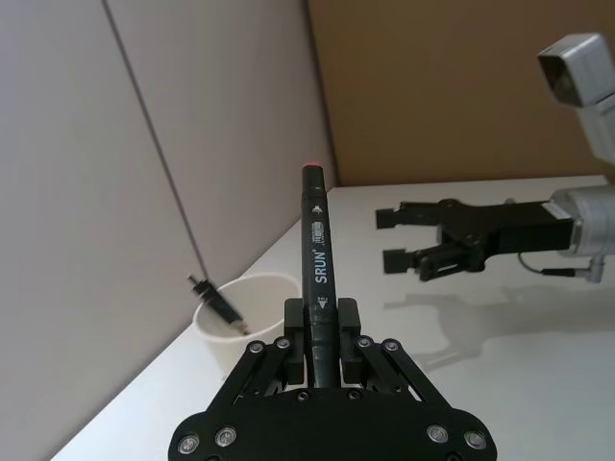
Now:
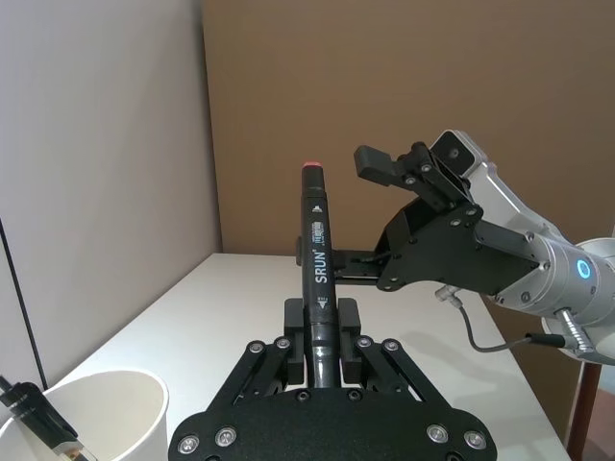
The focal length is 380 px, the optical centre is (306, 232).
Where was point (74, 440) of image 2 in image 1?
[241, 320]
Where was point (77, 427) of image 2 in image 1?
[242, 314]
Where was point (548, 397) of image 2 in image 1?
out of view
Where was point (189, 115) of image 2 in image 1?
[296, 55]
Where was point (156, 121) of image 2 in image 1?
[267, 67]
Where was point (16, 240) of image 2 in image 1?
[179, 185]
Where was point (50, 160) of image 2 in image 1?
[191, 118]
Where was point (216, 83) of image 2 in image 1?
[317, 16]
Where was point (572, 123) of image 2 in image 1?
out of view
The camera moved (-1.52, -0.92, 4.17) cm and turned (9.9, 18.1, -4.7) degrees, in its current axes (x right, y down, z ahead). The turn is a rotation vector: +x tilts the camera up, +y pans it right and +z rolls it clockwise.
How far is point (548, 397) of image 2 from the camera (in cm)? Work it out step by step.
Same point in image 1: out of view, so can't triangulate
Estimated depth ≈ 75.4 cm
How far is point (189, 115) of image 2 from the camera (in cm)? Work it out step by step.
Same point in image 1: (296, 55)
Lens distortion: small
With the camera's turn undone = (296, 55) rotated by (-9.9, -18.1, 4.7) degrees = (187, 118)
Disparity in y = 118 - 115 = 3 px, too small to triangulate
Estimated depth ≈ 70.1 cm
